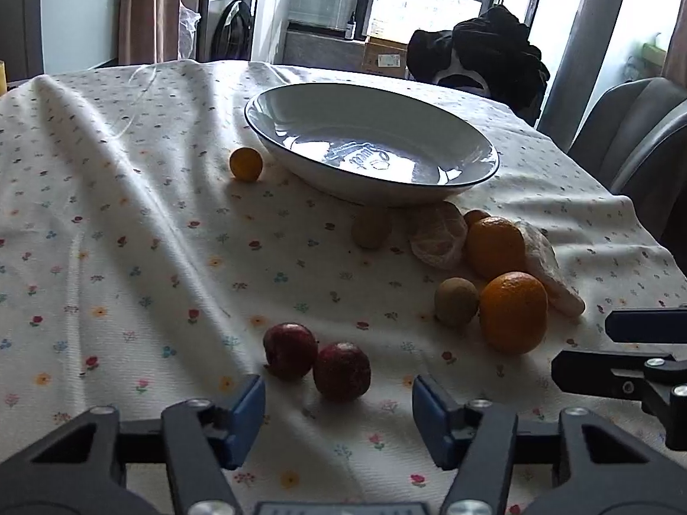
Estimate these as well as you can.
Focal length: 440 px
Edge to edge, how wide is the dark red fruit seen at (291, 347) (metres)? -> around 0.023 metres
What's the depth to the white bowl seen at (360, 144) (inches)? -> around 15.0 inches
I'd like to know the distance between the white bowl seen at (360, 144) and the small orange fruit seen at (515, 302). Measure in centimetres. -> around 22.7 centimetres
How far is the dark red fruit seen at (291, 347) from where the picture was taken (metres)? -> around 0.186 metres
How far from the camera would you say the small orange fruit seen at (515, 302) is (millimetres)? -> around 212 millimetres
